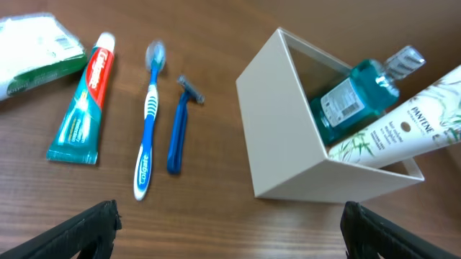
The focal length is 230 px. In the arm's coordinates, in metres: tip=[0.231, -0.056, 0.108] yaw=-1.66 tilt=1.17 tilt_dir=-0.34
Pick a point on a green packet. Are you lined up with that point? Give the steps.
Green packet: at (42, 51)
Going straight down, the gripper lands at: (149, 255)
Error right in the image ≈ -0.128 m
Error up in the image ≈ 0.138 m
Image right, in the arm's axes = (cos(yaw), sin(yaw)) = (cos(-1.66), sin(-1.66)) = (-0.089, -0.996)
Image up, in the arm's axes = (-sin(yaw), cos(yaw)) = (0.996, -0.089)
Move = error right × image right + error up × image up = -0.128 × (-0.089, -0.996) + 0.138 × (0.996, -0.089) = (0.149, 0.115) m
New position = tip + move = (0.231, -0.056) + (0.149, 0.115) = (0.380, 0.059) m
Length of the move = √(0.149² + 0.115²) = 0.188 m
Lined up (within 0.02 m)? 0.188 ≥ 0.02, so no
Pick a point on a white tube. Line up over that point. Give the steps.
White tube: at (418, 129)
Going straight down, the gripper lands at: (149, 255)
Error right in the image ≈ 0.229 m
Error up in the image ≈ 0.124 m
Image right, in the arm's axes = (cos(yaw), sin(yaw)) = (cos(-1.66), sin(-1.66)) = (-0.089, -0.996)
Image up, in the arm's axes = (-sin(yaw), cos(yaw)) = (0.996, -0.089)
Move = error right × image right + error up × image up = 0.229 × (-0.089, -0.996) + 0.124 × (0.996, -0.089) = (0.103, -0.239) m
New position = tip + move = (0.231, -0.056) + (0.103, -0.239) = (0.334, -0.295) m
Length of the move = √(0.103² + (-0.239)²) = 0.260 m
Already lined up (within 0.02 m)? 0.260 ≥ 0.02, so no
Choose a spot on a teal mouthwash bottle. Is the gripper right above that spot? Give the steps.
Teal mouthwash bottle: at (354, 103)
Going straight down, the gripper lands at: (149, 255)
Error right in the image ≈ 0.226 m
Error up in the image ≈ 0.202 m
Image right, in the arm's axes = (cos(yaw), sin(yaw)) = (cos(-1.66), sin(-1.66)) = (-0.089, -0.996)
Image up, in the arm's axes = (-sin(yaw), cos(yaw)) = (0.996, -0.089)
Move = error right × image right + error up × image up = 0.226 × (-0.089, -0.996) + 0.202 × (0.996, -0.089) = (0.181, -0.243) m
New position = tip + move = (0.231, -0.056) + (0.181, -0.243) = (0.412, -0.299) m
Length of the move = √(0.181² + (-0.243)²) = 0.303 m
Lined up (within 0.02 m)? 0.303 ≥ 0.02, so no
